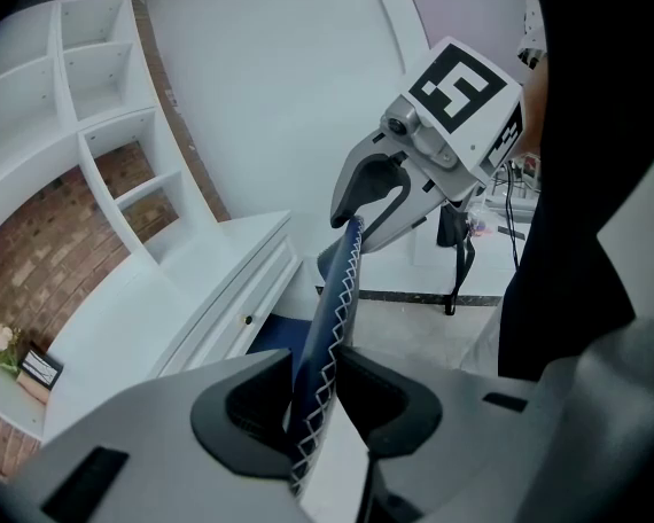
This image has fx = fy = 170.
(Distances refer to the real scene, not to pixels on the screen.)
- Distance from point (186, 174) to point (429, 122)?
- 708 millimetres.
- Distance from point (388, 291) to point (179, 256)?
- 1021 millimetres.
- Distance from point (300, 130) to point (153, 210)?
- 738 millimetres.
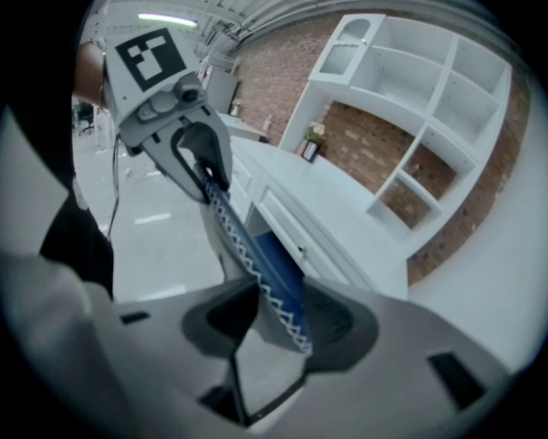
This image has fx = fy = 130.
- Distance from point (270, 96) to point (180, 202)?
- 1589 millimetres.
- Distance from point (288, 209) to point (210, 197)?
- 284 millimetres.
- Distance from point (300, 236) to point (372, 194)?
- 598 millimetres.
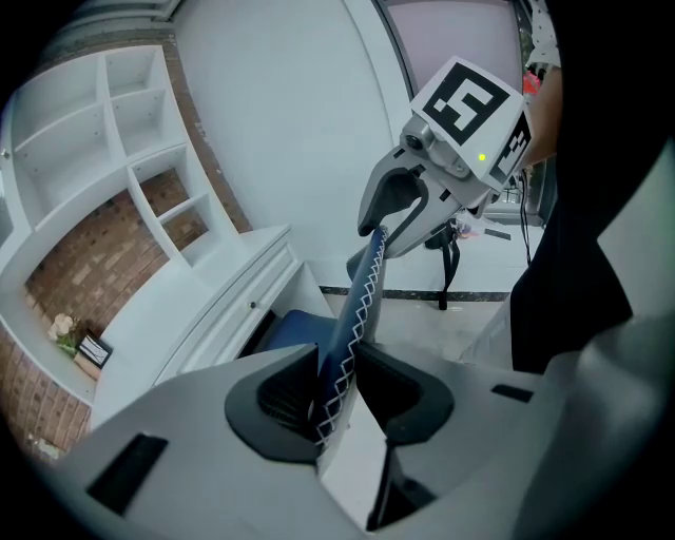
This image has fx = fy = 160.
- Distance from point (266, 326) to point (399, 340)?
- 958 millimetres.
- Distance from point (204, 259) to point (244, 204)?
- 599 millimetres.
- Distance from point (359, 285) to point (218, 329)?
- 394 millimetres.
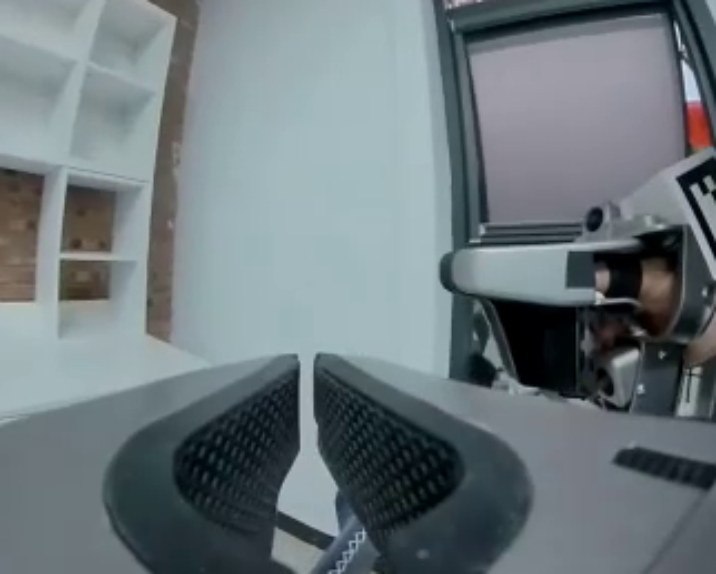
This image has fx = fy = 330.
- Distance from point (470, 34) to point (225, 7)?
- 1131 millimetres.
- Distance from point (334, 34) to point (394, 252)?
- 760 millimetres.
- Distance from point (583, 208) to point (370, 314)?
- 778 millimetres.
